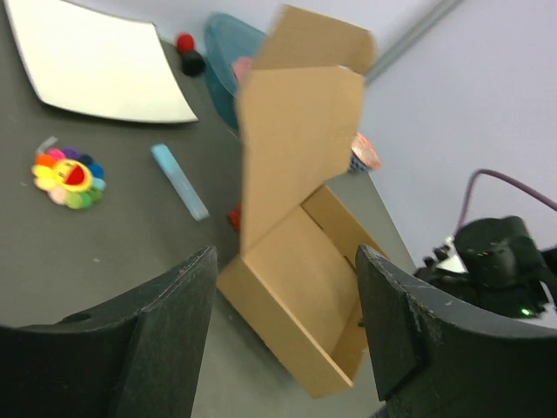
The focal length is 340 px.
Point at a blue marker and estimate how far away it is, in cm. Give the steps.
Pixel: (161, 152)
Edges: (156, 145), (204, 218)
Apparent span = sqrt((204 - 156)**2 + (218 - 145)**2) = 87 px
Actual span ~ 11.9 cm
Distance from the camera = focal length * actual span / apparent span = 340 * 11.9 / 87 = 46.5 cm
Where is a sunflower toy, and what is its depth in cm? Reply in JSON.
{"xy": [66, 173], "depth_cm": 36.0}
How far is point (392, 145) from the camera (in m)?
0.935
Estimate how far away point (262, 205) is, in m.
0.372
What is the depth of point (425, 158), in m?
0.871
